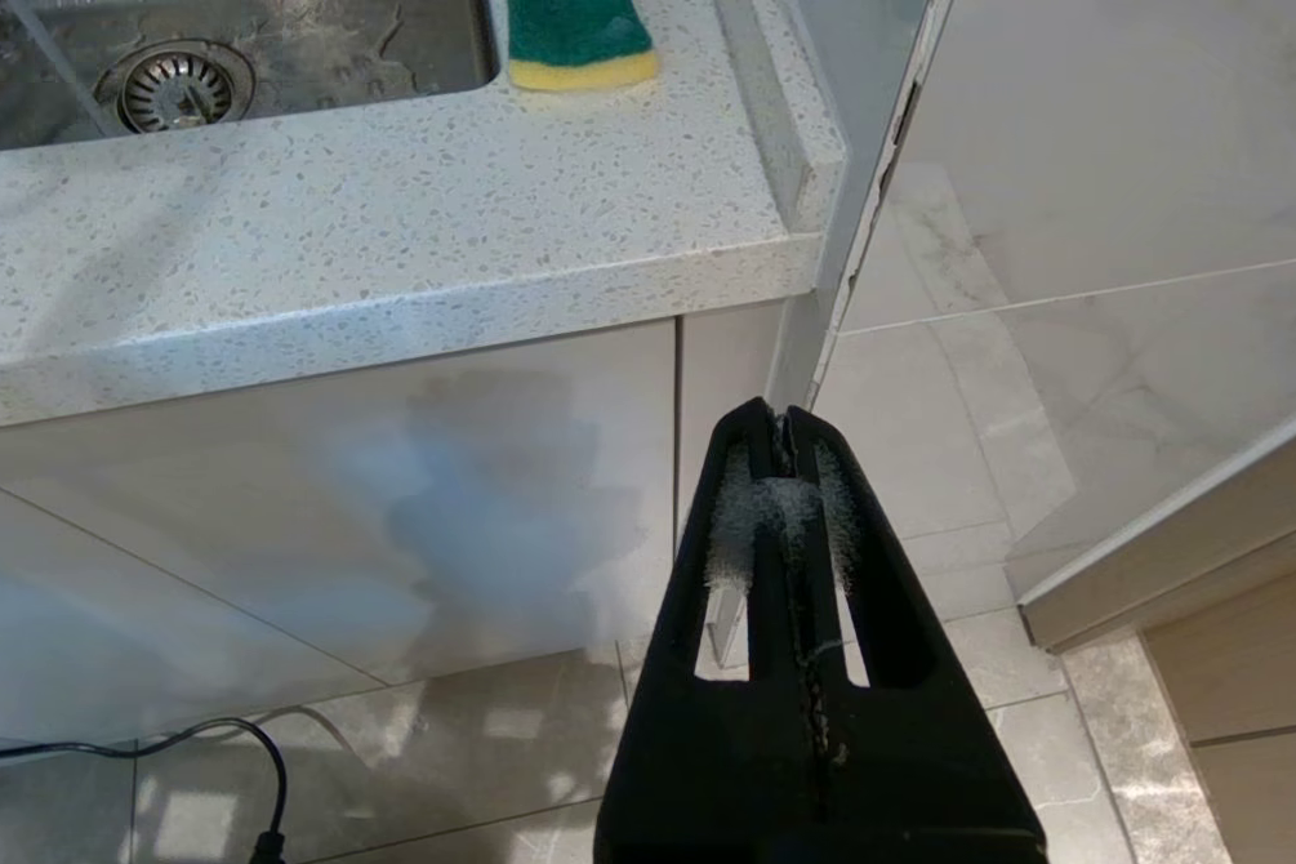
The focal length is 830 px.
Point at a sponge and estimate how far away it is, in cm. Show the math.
Position in the image: (575, 36)
Edge pixels: (507, 46), (653, 46)
Size in pixels = 653 - 507 = 146 px
Actual size: about 5.8 cm
Depth = focal length * actual size / size in pixels = 830 * 5.8 / 146 = 33.0 cm
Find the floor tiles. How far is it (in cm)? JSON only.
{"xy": [978, 490], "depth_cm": 60.3}
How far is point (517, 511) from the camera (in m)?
0.548
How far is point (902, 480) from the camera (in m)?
0.553
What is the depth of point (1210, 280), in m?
0.381
